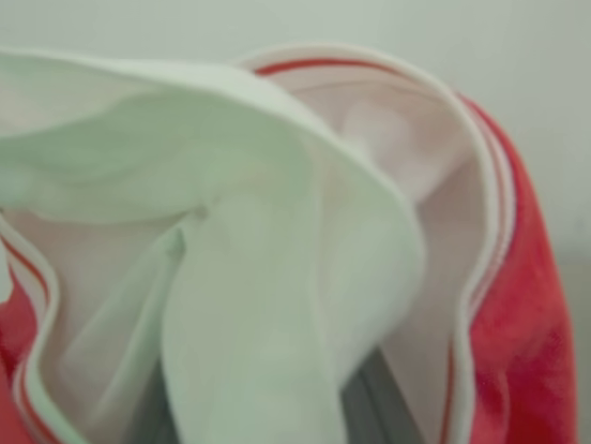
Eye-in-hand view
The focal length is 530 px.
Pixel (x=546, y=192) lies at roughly 115.8 centimeters from the camera.
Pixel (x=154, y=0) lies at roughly 55.3 centimeters from the camera.
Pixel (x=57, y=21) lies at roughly 50.5 centimeters from the camera.
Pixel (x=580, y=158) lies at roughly 119.5 centimeters from the camera.
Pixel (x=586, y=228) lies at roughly 134.7 centimeters from the camera.
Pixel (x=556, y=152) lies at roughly 112.9 centimeters from the camera.
